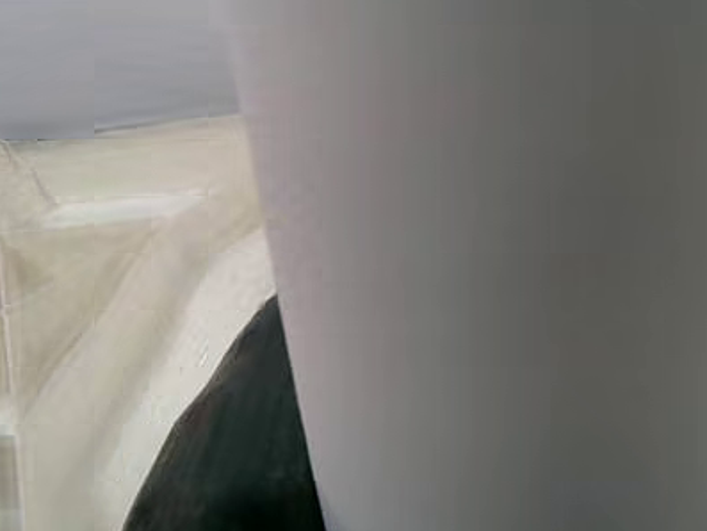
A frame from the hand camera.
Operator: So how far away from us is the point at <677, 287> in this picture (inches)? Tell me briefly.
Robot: Approximately 2.1 inches.
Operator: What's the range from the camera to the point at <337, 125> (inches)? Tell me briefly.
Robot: It's about 2.1 inches away.
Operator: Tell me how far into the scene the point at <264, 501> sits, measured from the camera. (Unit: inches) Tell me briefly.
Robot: The point at <264, 501> sits about 2.4 inches away.
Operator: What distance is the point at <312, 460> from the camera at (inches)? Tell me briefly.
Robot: Roughly 2.5 inches.
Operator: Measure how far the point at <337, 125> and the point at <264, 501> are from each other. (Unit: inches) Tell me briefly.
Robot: Around 1.2 inches, point to point.
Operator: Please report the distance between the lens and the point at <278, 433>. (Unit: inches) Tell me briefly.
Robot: Its depth is about 2.5 inches.
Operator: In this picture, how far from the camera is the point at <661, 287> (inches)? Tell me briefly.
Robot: About 2.0 inches.
